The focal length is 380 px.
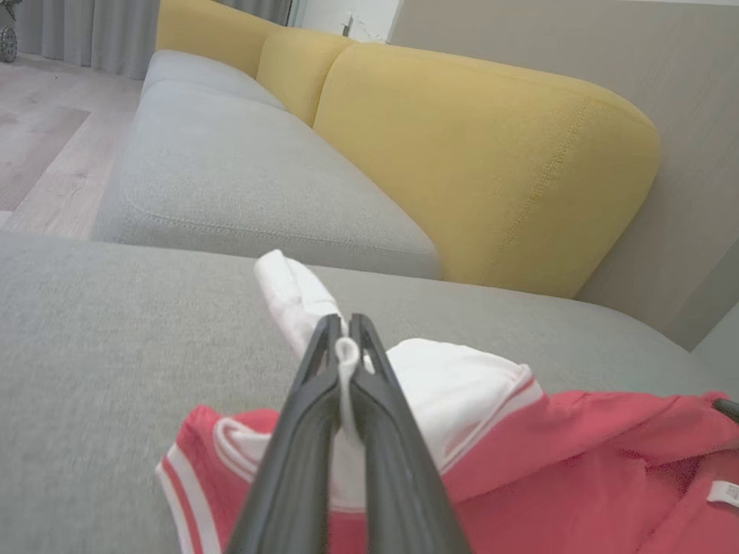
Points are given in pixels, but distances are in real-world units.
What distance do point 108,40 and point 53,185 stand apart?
2.46 metres

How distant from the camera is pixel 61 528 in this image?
0.423 ft

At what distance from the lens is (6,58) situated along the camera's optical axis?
2135mm

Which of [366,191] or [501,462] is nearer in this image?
[501,462]

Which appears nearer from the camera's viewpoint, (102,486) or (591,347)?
(102,486)

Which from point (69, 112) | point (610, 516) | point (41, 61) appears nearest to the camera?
point (610, 516)

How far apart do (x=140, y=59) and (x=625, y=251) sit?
139.71 inches

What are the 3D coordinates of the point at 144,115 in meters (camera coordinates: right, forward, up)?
(-0.515, 0.832, 0.373)

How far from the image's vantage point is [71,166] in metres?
1.23

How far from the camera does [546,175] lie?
2.098 ft

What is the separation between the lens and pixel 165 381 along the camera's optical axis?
0.20m

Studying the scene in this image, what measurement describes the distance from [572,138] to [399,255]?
1.072ft

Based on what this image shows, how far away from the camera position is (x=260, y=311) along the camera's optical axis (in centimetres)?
29.1

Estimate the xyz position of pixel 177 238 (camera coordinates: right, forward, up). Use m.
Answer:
(-0.247, 0.470, 0.049)

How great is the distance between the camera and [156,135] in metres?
0.68

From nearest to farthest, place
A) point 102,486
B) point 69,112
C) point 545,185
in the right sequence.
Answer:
1. point 102,486
2. point 545,185
3. point 69,112

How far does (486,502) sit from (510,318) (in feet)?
0.89

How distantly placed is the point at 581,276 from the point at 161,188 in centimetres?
79.8

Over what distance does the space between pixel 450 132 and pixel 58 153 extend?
1.39 m

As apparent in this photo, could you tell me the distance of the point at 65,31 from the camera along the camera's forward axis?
258.0cm

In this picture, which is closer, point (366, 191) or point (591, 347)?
point (591, 347)

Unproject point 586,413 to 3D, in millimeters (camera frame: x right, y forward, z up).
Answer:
(131, 230, -83)

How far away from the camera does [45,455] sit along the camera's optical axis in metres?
0.15
